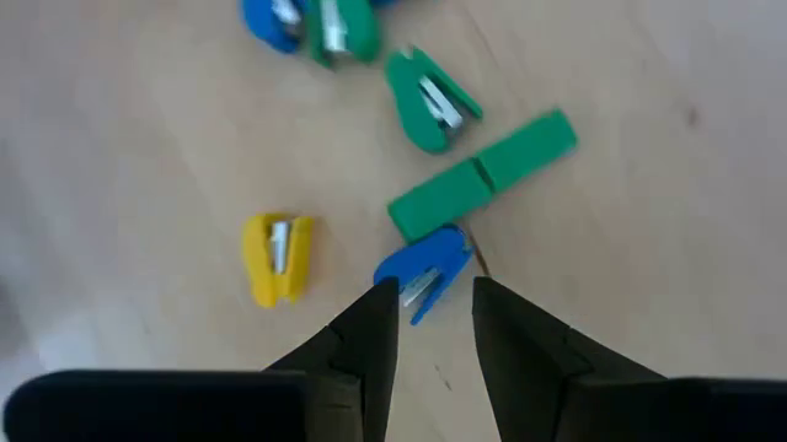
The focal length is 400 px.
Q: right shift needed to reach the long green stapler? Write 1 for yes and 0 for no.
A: 1
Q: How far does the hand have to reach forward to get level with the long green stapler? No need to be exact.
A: About 2 in, forward only.
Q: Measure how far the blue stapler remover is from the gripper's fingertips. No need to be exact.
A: It measures 2 in.
